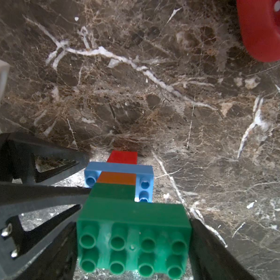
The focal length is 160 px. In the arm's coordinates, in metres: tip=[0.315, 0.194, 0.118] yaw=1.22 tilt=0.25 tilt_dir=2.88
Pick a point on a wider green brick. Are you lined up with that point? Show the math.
Wider green brick: at (134, 240)
Going straight down, the gripper lands at: (135, 228)
Offset right in the image ≈ -0.001 m
Offset up in the image ≈ 0.002 m
Image right, in the arm's axes = (cos(yaw), sin(yaw)) = (cos(1.22), sin(1.22)) = (0.344, 0.939)
Image up, in the arm's axes = (-sin(yaw), cos(yaw)) = (-0.939, 0.344)
Move = offset right × image right + offset up × image up = -0.001 × (0.344, 0.939) + 0.002 × (-0.939, 0.344) = (-0.002, 0.000) m
Target = tip + move = (0.315, 0.194) + (-0.002, 0.000) = (0.313, 0.194) m
Distance to move = √((-0.002)² + 0.000²) = 0.002 m
Lined up (within 0.02 m)? 0.002 < 0.02, so yes
